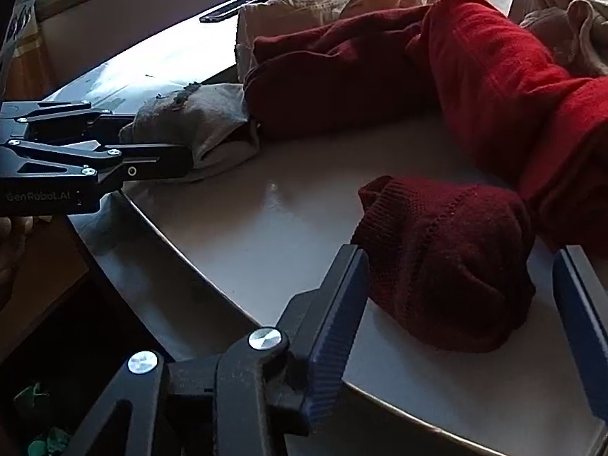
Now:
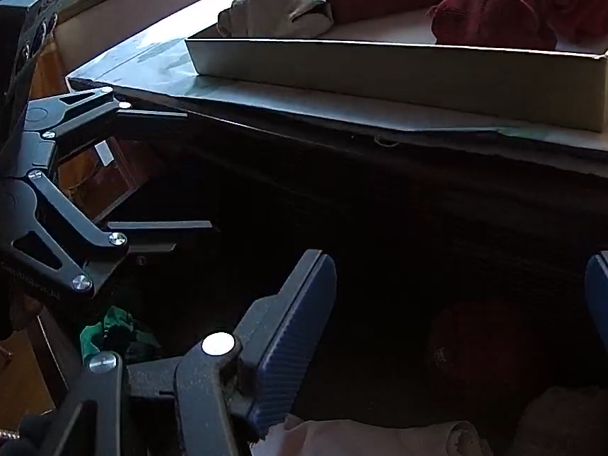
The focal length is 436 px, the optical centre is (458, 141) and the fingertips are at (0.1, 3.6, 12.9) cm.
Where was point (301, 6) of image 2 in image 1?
[213, 134]
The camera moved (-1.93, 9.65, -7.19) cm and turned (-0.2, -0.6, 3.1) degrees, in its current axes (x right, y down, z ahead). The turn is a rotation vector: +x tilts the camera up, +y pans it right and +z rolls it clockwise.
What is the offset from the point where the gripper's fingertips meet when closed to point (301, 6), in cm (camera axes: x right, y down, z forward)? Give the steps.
In image 1: (213, 134)
Lens distortion: too large to triangulate
Depth by eye ≈ 27.9 cm
Right of the camera ≈ -10.9 cm
Down from the camera ≈ -9.5 cm
Offset = (right, down, depth) − fingertips = (-10.9, -9.5, 27.9) − (0.1, 3.6, 12.9) = (-11.0, -13.1, 15.0) cm
Between the fingers? no
